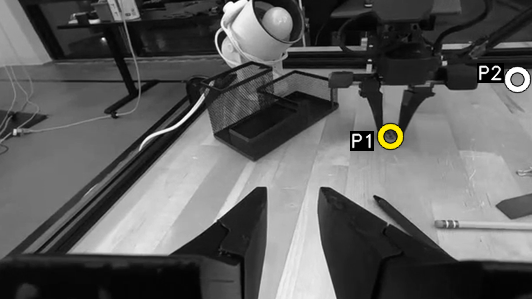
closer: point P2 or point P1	point P1
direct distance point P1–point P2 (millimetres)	328
